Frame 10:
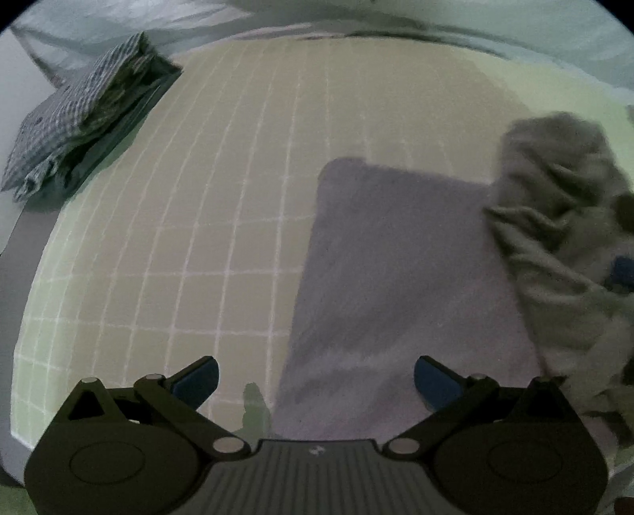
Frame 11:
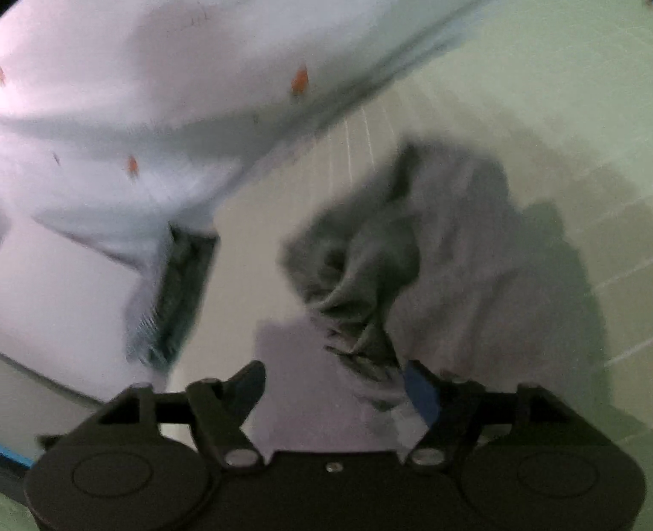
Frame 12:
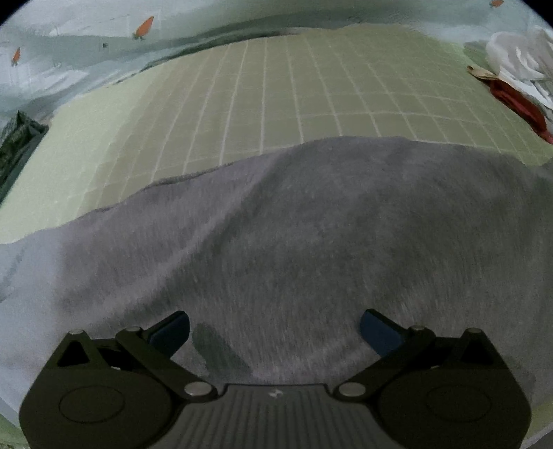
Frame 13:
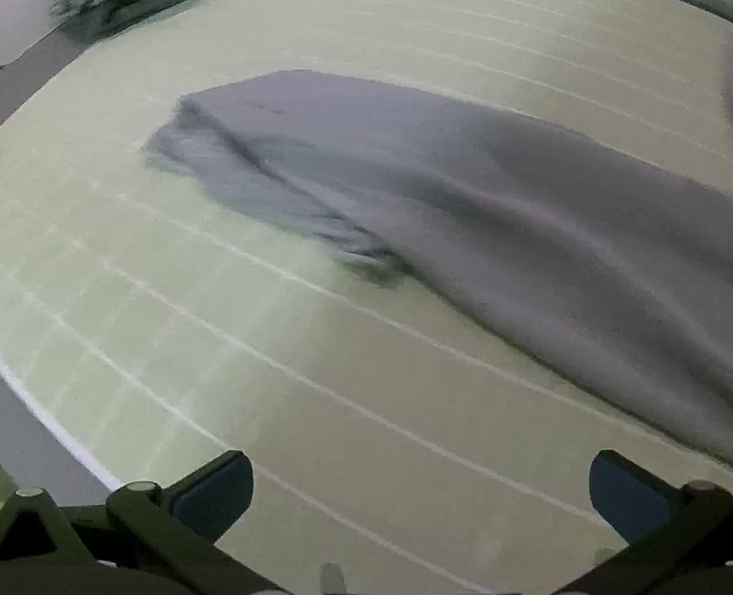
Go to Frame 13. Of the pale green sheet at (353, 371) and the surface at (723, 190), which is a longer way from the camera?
the surface at (723, 190)

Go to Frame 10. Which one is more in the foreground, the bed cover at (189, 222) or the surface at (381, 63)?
the bed cover at (189, 222)

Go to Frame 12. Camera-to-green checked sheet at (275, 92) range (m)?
around 0.307 m

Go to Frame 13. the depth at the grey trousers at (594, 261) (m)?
around 0.255 m

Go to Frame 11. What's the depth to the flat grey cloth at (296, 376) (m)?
around 0.258 m

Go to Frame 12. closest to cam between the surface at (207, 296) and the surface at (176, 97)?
the surface at (207, 296)

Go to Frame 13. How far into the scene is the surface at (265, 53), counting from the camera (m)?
around 0.401 m

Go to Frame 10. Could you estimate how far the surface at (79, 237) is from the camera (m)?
around 0.252 m

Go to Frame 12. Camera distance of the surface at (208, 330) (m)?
around 0.156 m

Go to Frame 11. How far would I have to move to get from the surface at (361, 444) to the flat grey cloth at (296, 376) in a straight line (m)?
around 0.092 m

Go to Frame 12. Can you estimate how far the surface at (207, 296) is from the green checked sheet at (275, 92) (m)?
around 0.263 m

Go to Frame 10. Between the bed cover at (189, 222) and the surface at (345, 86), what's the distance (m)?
around 0.252 m

